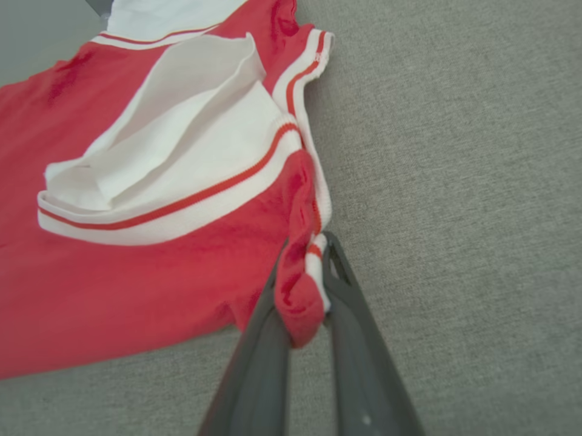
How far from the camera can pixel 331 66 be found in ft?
0.573

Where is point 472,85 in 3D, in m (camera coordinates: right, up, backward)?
(0.093, 0.068, -0.149)

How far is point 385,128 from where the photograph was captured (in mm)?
151

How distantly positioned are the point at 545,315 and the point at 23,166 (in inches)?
12.01

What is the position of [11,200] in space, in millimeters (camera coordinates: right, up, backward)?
(-183, 11, -194)

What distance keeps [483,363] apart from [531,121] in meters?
0.112

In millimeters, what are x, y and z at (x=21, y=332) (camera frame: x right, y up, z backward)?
(-140, -59, -154)

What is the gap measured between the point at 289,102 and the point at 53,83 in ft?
0.652

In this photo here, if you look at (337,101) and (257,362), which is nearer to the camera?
(257,362)

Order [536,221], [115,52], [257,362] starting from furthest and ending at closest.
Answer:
[115,52] > [536,221] > [257,362]

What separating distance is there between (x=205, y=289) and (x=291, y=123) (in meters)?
0.084

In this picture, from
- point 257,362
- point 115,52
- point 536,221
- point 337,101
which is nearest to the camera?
point 257,362

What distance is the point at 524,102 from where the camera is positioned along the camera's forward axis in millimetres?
139

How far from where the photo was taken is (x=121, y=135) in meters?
0.150

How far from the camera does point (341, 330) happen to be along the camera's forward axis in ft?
0.220

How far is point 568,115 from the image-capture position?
5.22 inches

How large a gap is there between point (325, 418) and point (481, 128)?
0.147 m

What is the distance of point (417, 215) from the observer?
133 millimetres

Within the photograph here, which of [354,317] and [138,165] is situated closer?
[354,317]

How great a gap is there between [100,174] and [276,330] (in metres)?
0.130

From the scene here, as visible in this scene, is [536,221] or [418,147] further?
[418,147]

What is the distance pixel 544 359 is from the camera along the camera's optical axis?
0.106m

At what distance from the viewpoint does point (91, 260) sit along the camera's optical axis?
16.0 centimetres
